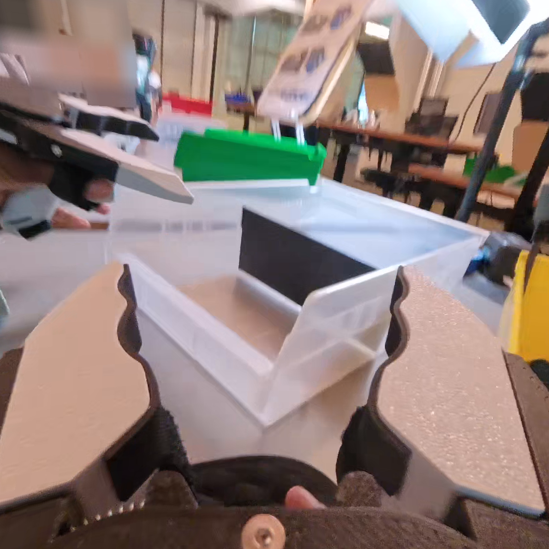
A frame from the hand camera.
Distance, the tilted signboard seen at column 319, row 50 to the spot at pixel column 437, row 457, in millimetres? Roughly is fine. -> 1135mm.
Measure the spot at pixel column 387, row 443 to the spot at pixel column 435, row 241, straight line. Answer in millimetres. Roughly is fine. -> 343mm.
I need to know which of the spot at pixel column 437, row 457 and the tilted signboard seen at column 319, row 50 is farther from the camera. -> The tilted signboard seen at column 319, row 50.
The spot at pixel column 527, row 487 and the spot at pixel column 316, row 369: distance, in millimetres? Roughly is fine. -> 178mm.
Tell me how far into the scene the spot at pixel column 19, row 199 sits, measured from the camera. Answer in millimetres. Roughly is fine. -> 264mm.
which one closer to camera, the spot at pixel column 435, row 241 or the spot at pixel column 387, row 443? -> The spot at pixel column 387, row 443.
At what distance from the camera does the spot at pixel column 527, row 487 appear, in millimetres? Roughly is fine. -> 61mm.
